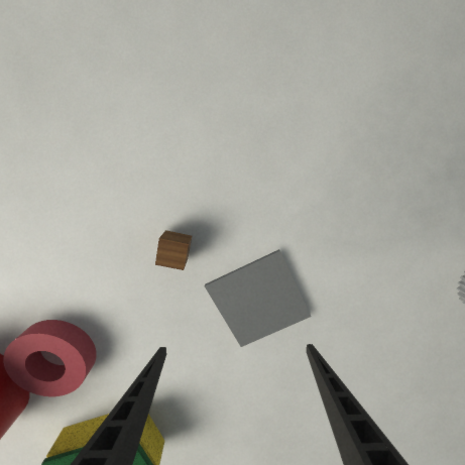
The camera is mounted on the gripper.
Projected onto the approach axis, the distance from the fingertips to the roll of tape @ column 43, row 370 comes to 7.5 cm.
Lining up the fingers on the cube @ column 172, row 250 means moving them 4.6 cm to the left and 3.8 cm up.
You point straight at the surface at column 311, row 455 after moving 8.3 cm to the right and 21.3 cm down.
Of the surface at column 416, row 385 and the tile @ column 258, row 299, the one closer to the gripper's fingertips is the tile @ column 258, row 299.
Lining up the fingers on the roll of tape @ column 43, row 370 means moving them 17.0 cm to the left and 7.7 cm down.
